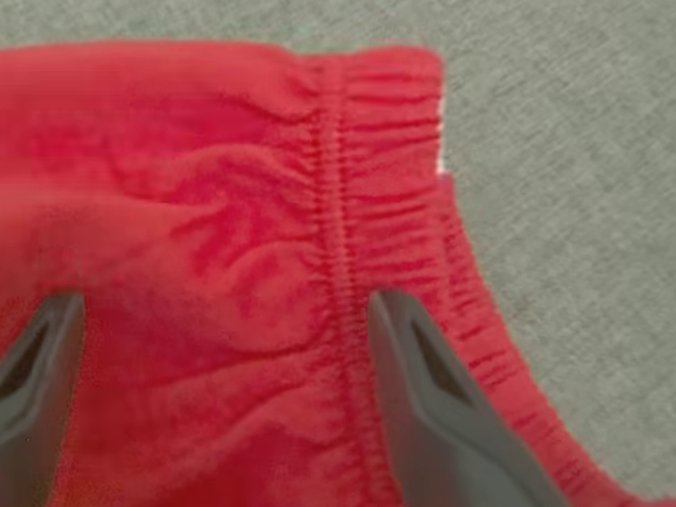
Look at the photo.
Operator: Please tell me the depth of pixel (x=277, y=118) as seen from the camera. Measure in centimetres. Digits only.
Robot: 12.2
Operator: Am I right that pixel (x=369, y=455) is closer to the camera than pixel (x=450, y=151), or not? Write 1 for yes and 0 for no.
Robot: 1
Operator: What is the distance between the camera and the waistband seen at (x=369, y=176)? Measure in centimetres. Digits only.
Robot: 12.4
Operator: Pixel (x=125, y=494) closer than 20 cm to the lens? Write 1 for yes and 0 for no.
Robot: 1
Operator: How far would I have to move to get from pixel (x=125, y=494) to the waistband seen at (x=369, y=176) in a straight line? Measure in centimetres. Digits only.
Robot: 6.7
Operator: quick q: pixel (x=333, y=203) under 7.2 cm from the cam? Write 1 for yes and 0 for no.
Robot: 0
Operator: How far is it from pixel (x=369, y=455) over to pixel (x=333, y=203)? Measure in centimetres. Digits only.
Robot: 4.2
